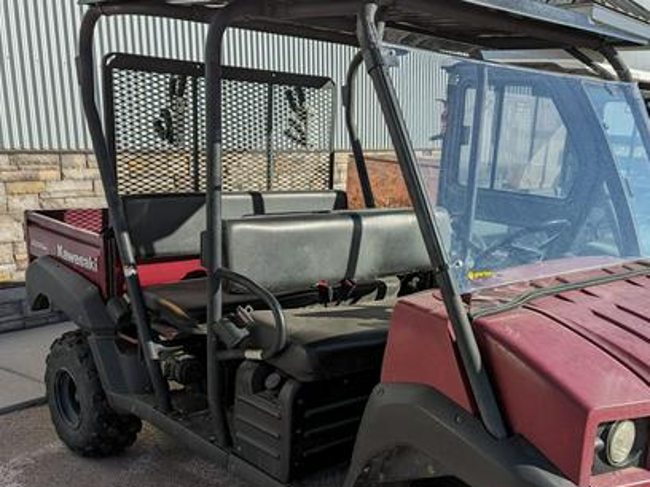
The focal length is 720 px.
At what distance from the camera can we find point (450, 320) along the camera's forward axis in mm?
1854

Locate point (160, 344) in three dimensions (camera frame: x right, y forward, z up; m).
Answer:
(-0.71, 3.16, -0.44)

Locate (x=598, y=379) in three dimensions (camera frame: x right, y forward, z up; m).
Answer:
(0.67, 1.71, -0.34)

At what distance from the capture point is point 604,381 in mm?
1709

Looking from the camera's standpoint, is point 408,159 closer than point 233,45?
Yes

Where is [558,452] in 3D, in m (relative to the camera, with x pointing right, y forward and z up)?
(0.56, 1.66, -0.50)

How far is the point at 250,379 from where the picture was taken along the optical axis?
2639 mm

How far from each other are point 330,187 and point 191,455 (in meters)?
1.73

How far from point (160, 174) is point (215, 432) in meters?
1.35

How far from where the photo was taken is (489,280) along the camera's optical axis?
6.68 ft

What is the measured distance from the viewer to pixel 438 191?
6.56 feet

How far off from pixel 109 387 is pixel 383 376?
5.60ft

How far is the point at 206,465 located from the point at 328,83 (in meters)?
2.19

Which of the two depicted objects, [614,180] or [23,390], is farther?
[23,390]

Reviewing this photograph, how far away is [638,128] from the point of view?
262cm

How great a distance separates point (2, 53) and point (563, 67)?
14.3ft

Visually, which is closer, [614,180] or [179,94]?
[614,180]

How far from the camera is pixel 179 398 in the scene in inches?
126

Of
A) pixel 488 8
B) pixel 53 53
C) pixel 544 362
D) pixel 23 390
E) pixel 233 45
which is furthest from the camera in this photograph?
pixel 233 45

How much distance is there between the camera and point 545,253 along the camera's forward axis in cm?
224

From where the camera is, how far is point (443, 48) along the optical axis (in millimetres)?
2881

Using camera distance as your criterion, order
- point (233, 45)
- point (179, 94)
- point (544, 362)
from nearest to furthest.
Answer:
point (544, 362) < point (179, 94) < point (233, 45)

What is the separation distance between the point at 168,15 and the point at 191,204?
0.98 metres
